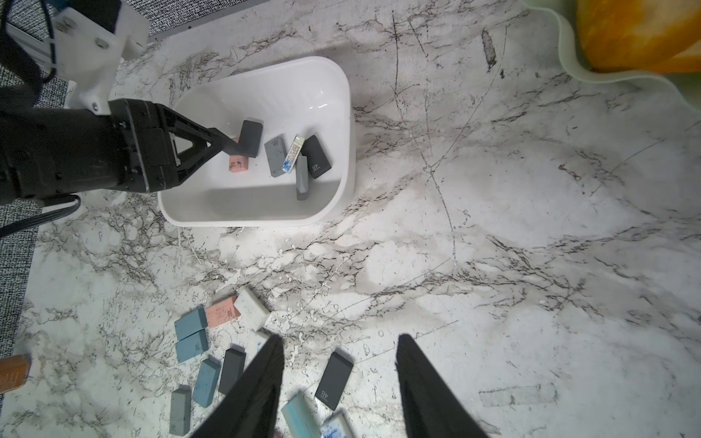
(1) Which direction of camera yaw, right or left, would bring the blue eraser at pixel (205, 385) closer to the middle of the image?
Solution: left
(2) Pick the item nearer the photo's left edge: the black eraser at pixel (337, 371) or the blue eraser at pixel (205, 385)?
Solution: the blue eraser
